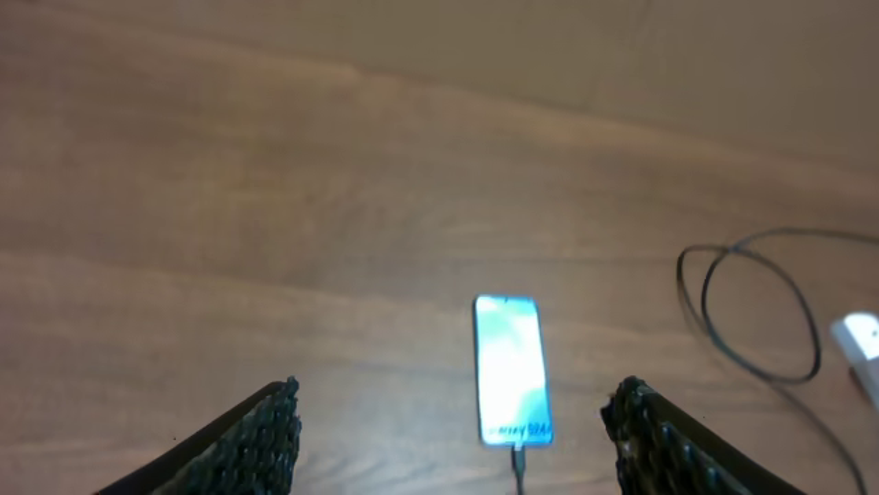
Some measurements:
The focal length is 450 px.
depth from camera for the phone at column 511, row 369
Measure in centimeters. I'd say 48.2 centimeters.
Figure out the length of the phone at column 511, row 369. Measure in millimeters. 161 millimeters, roughly.
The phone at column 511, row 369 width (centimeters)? I'd put it at 7.7 centimeters.
